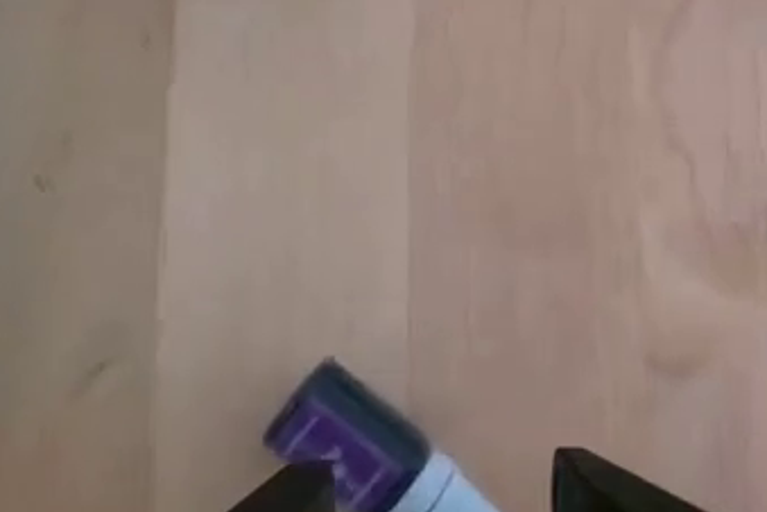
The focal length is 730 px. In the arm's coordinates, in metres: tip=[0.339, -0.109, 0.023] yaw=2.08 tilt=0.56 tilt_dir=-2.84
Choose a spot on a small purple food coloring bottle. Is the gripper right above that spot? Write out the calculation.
Small purple food coloring bottle: at (376, 465)
Where the gripper would land: (426, 474)
Error right in the picture ≈ -0.008 m
Error up in the picture ≈ 0.001 m
Picture right, in the arm's axes = (cos(yaw), sin(yaw)) = (cos(2.08), sin(2.08)) = (-0.487, 0.873)
Picture up, in the arm's axes = (-sin(yaw), cos(yaw)) = (-0.873, -0.487)
Move = error right * picture right + error up * picture up = -0.008 * (-0.487, 0.873) + 0.001 * (-0.873, -0.487) = (0.003, -0.007) m
Target = tip + move = (0.339, -0.109) + (0.003, -0.007) = (0.342, -0.116) m
Distance to move = sqrt(0.003^2 + (-0.007)^2) = 0.008 m
Lined up (within 0.02 m)? 0.008 < 0.02, so yes
